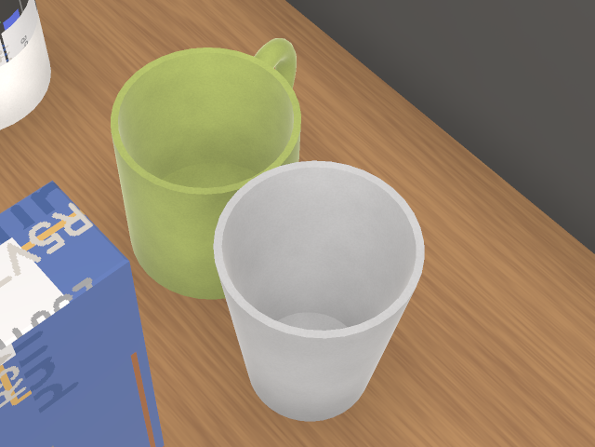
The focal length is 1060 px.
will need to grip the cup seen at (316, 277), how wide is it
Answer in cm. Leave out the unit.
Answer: 7.2
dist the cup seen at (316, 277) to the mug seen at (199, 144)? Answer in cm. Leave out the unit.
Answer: 9.5
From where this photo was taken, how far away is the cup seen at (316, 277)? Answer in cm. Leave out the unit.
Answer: 44.4
